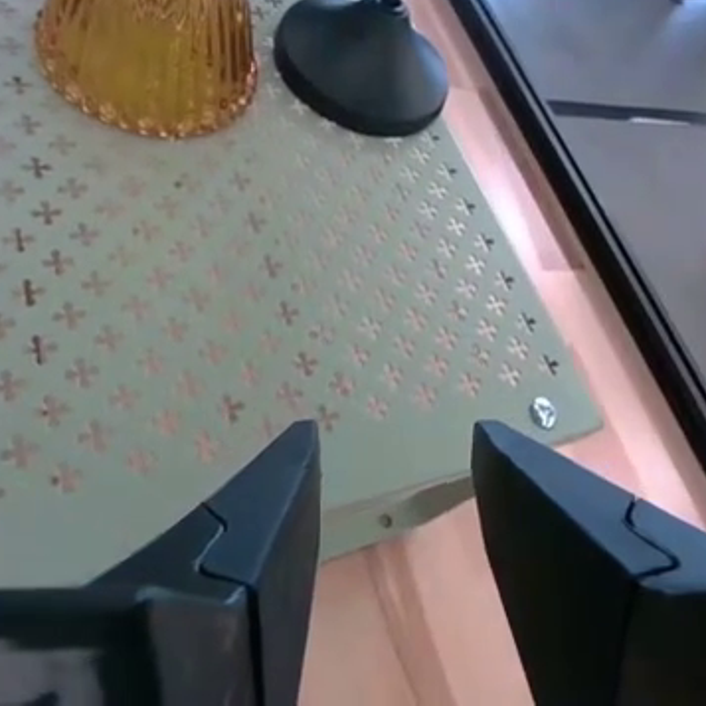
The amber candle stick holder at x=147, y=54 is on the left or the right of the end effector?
Left.

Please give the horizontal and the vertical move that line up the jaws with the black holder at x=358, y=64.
Left 0.8 centimetres / up 7.0 centimetres.

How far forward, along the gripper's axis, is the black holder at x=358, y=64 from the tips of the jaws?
14.9 centimetres.

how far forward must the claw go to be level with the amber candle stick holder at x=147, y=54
10.6 centimetres.

